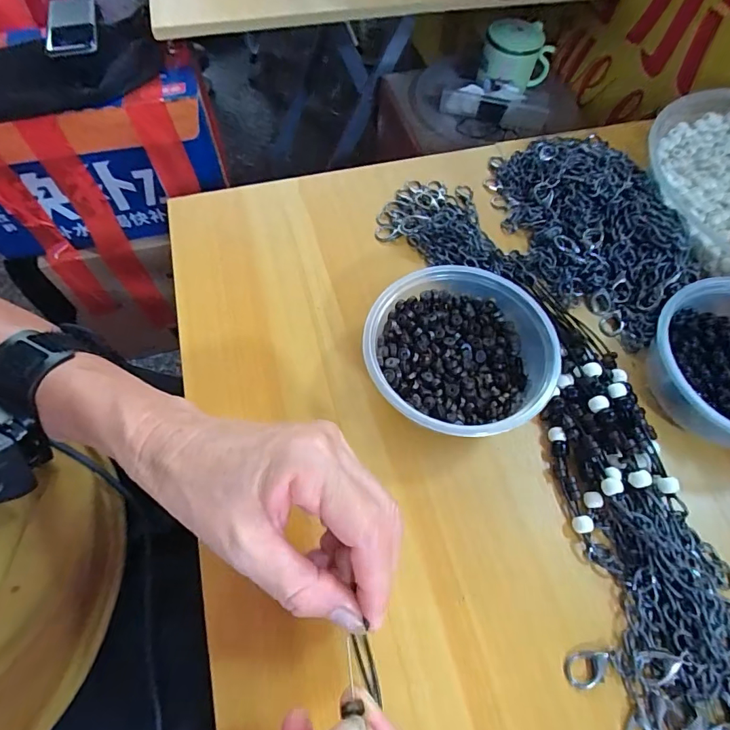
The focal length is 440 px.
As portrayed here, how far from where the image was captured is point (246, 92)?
1267 mm

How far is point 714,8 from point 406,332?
20.85 inches

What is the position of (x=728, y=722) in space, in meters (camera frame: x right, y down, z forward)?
(0.173, 0.171, 0.211)

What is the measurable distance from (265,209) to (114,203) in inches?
14.04

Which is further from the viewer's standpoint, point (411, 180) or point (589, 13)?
point (589, 13)

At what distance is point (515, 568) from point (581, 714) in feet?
0.222

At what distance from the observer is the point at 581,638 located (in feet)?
0.753

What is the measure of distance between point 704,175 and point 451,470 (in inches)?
12.90

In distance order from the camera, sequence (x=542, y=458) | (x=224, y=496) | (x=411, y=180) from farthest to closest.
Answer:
(x=411, y=180) → (x=542, y=458) → (x=224, y=496)

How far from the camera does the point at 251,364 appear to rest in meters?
0.303

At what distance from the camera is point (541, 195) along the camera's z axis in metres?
0.361

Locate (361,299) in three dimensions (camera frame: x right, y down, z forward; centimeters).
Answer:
(-0.3, -4.9, 33.0)

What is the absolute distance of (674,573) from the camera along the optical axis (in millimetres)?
235

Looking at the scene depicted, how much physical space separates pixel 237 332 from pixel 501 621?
24.1 centimetres

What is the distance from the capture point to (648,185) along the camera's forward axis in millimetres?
343

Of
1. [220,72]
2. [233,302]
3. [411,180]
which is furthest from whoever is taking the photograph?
[220,72]

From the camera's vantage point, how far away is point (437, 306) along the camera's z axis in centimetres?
29.5

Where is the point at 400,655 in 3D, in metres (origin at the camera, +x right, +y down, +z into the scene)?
(0.018, 0.148, 0.227)

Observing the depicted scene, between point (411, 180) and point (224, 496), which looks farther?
point (411, 180)

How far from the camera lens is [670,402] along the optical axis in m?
0.276

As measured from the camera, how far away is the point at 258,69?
124.7cm

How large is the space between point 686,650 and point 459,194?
1.109 feet

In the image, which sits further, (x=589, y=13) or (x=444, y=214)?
(x=589, y=13)
